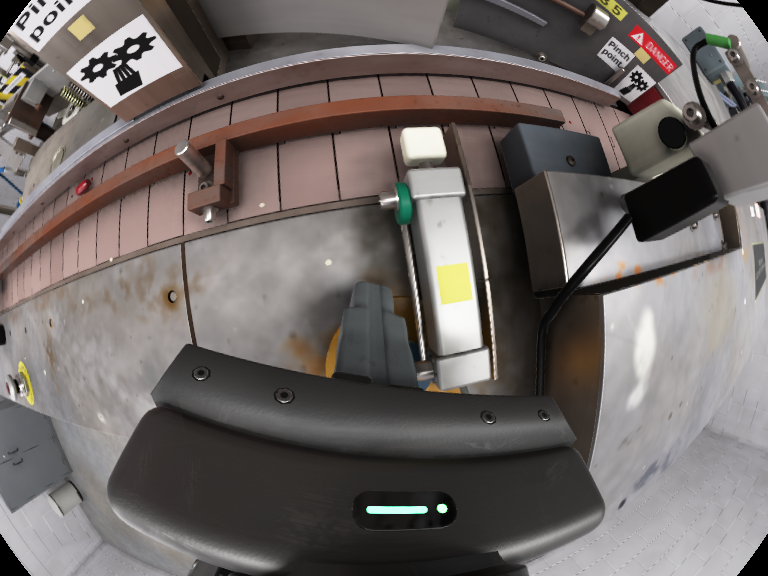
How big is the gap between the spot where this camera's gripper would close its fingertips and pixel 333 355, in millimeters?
40

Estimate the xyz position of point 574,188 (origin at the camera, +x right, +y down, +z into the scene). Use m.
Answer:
(0.101, -0.053, 0.115)

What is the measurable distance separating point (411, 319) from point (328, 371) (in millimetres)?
58

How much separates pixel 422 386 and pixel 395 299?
5.5 cm

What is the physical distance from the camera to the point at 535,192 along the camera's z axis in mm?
125

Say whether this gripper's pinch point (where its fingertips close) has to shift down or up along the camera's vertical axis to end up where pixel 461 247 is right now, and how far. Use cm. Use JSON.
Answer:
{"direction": "up", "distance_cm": 2.5}

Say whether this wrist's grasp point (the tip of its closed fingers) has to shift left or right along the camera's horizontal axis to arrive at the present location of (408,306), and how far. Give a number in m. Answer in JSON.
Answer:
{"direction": "right", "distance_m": 0.022}

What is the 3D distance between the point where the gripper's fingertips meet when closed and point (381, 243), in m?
0.036

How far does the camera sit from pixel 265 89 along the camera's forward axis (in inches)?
5.93

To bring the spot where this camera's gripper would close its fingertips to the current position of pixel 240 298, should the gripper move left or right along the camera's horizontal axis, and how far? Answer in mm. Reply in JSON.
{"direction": "left", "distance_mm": 83}

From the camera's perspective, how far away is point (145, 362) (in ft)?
0.493

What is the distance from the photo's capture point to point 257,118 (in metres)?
0.135

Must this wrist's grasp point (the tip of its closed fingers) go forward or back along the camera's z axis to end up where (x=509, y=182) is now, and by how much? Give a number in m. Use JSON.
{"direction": "forward", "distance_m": 0.019}

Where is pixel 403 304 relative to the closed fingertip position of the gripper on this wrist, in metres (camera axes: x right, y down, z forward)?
(0.019, 0.003, 0.006)

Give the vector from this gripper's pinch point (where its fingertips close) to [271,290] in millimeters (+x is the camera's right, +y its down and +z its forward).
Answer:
(-61, -5, 7)

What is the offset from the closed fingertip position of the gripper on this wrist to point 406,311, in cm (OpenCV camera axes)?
(2.1, 0.8, 0.6)

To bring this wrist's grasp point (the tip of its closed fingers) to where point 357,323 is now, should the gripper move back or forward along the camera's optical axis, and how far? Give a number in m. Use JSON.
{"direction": "back", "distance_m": 0.043}

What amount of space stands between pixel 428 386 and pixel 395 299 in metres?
0.058

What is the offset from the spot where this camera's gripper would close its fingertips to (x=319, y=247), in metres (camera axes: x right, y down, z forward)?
(-0.031, -0.031, 0.009)

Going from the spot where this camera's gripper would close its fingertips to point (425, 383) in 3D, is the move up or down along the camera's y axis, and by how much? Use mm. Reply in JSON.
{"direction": "down", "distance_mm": 51}
